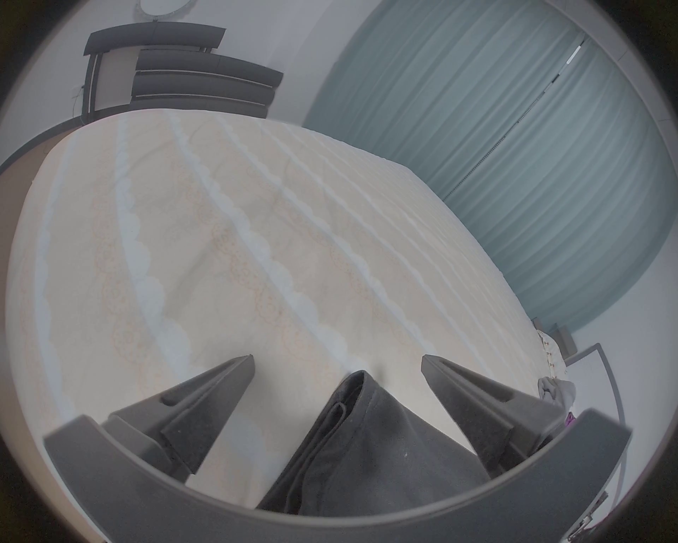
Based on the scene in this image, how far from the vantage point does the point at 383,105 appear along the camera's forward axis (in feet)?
3.85

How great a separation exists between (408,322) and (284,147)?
1.035ft

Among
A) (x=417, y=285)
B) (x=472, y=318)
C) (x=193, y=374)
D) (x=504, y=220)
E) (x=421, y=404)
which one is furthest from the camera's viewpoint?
(x=504, y=220)

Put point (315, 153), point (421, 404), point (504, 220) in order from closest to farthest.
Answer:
point (421, 404) < point (315, 153) < point (504, 220)

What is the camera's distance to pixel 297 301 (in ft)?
0.40

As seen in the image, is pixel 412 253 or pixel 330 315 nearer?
pixel 330 315

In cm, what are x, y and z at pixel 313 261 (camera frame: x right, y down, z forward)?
(-2.1, -0.8, 15.1)

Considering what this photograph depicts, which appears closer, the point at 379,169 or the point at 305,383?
the point at 305,383

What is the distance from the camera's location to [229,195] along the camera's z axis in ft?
0.47

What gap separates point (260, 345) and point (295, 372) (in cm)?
2.5

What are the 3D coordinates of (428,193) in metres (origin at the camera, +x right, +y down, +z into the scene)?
(0.451, -0.393, 0.819)

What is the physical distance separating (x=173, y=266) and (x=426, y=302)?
244mm

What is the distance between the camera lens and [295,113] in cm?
153.5

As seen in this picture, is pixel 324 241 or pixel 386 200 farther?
pixel 386 200

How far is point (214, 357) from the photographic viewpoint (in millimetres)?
77

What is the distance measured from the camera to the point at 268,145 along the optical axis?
0.24m

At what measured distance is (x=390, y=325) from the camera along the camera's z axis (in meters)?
0.16

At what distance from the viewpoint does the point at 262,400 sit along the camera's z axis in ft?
0.26

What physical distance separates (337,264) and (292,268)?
44mm

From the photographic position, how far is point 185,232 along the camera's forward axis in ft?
0.33

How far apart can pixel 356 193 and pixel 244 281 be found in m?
0.24

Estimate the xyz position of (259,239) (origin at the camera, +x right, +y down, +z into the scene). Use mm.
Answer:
(-61, -25, 134)

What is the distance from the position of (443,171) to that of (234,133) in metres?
1.43
